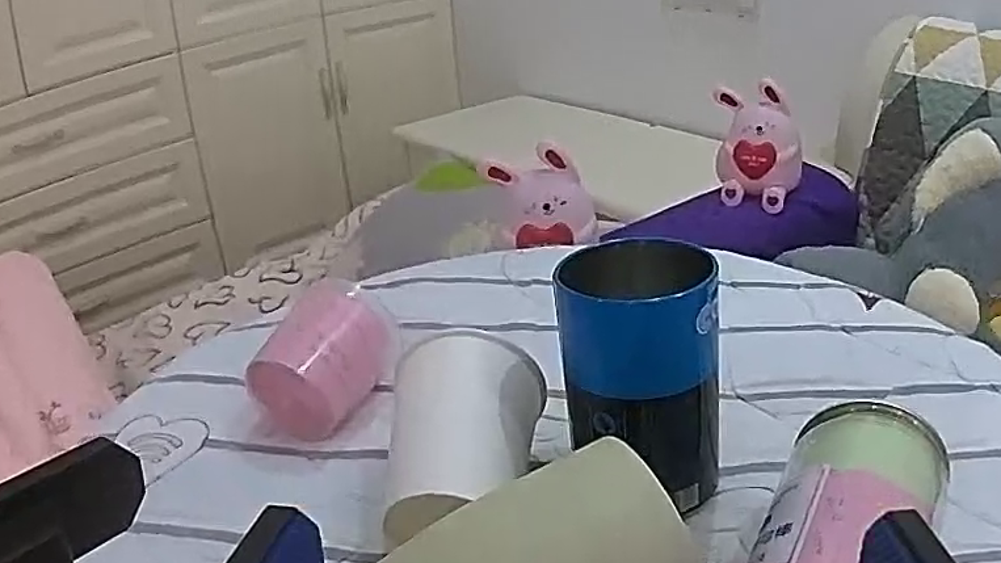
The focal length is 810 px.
Quick check: is the pink cup seen at (314, 372) more than 50 mm wide? Reply YES or NO.
Answer:
YES
one word, left or right: which side of the white paper cup seen at (467, 414) is the pink cup seen at (314, 372) on in the picture?
Answer:
left
Please state how far the white paper cup seen at (467, 414) has to travel left/right, up/down and forward/back, in directions relative to the camera, to get to the blue-and-black tin cup seen at (605, 330).
Answer:
right by 55 mm, up by 35 mm, back by 21 mm
